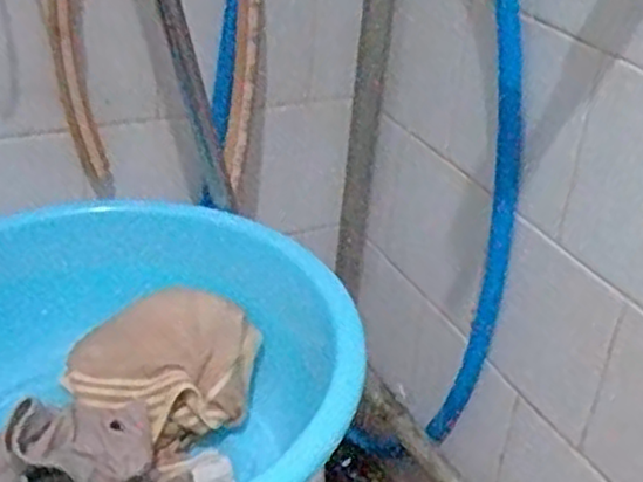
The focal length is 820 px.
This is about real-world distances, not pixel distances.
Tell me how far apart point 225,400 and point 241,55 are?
304mm

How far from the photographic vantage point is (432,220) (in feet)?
2.526

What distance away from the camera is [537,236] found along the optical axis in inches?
24.89

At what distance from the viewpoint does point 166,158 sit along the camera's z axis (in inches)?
30.59

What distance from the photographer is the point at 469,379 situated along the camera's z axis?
0.755 metres

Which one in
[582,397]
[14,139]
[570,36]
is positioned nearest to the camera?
[570,36]

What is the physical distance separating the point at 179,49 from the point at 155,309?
215 millimetres

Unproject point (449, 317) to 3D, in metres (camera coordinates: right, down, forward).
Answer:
(0.124, 0.075, 0.791)

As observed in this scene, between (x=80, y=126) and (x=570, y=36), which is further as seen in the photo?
(x=80, y=126)

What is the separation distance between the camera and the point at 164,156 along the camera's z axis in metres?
0.775

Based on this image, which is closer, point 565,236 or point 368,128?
point 565,236

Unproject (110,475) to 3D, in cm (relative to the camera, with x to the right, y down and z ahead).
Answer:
(-13.2, 14.7, 52.0)

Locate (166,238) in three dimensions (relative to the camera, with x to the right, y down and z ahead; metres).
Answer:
(-0.125, -0.002, 0.673)

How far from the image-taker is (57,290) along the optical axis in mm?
644

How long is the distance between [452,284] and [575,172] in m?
0.217

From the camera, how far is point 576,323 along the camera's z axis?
618 mm

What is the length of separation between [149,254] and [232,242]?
67 millimetres

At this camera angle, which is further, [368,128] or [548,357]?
[368,128]

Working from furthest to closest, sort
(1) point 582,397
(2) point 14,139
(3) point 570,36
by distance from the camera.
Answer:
(2) point 14,139 > (1) point 582,397 > (3) point 570,36

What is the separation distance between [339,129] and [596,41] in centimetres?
37.0

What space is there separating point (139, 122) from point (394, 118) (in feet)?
0.756

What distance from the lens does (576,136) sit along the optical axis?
1.890ft

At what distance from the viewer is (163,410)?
57.1 centimetres
